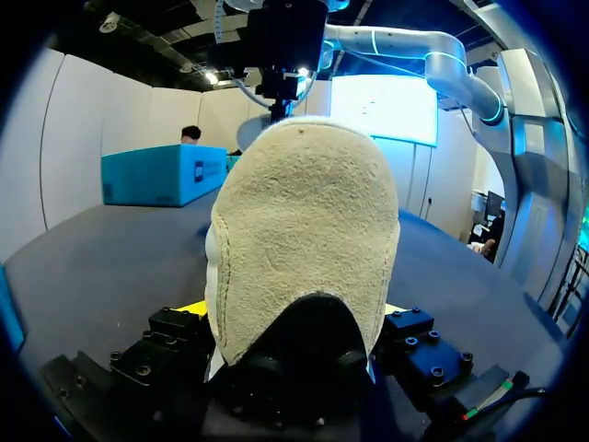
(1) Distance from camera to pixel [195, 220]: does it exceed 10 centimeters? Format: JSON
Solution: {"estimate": true}
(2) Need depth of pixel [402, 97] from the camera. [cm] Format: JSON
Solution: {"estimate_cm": 121.9}
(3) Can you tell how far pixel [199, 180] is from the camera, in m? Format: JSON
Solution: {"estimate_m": 0.463}
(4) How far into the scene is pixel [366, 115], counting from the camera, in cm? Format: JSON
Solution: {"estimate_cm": 148.7}
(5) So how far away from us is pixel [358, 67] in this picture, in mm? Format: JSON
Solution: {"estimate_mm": 2659}
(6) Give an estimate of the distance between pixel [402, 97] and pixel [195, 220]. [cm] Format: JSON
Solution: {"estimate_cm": 182.2}
